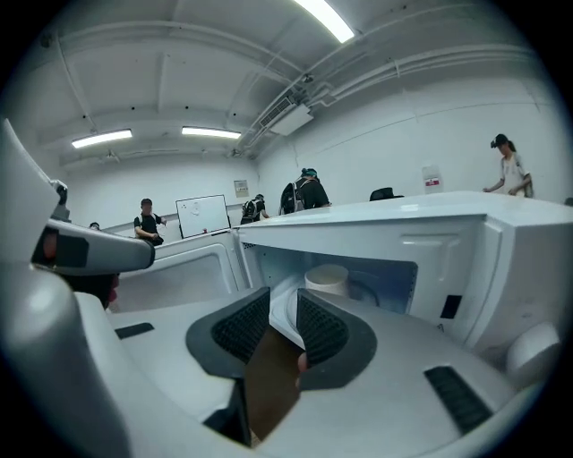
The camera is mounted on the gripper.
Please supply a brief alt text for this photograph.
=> Gripper view of a white-walled room with several people
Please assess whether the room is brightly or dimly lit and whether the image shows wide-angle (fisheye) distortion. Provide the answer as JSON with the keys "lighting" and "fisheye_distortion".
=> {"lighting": "bright", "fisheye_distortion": true}
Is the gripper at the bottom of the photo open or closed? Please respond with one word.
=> Open
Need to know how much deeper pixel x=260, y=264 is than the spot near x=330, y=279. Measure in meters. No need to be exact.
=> Pixel x=260, y=264 sits 0.1 metres further back.
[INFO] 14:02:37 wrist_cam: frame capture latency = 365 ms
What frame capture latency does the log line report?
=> The log line reports a frame capture latency of 365 ms.
